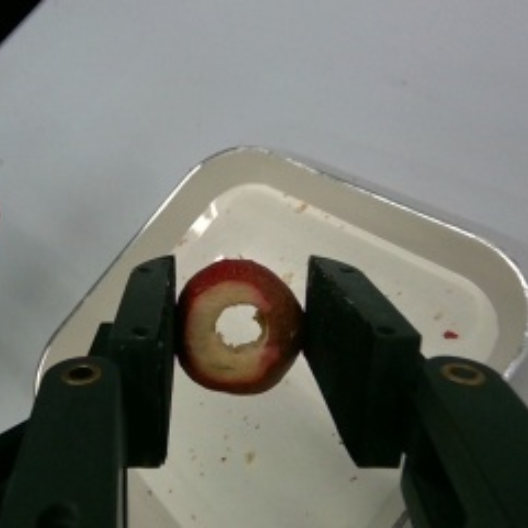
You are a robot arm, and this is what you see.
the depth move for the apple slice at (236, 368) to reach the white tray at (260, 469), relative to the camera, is farther
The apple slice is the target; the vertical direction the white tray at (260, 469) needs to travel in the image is up.
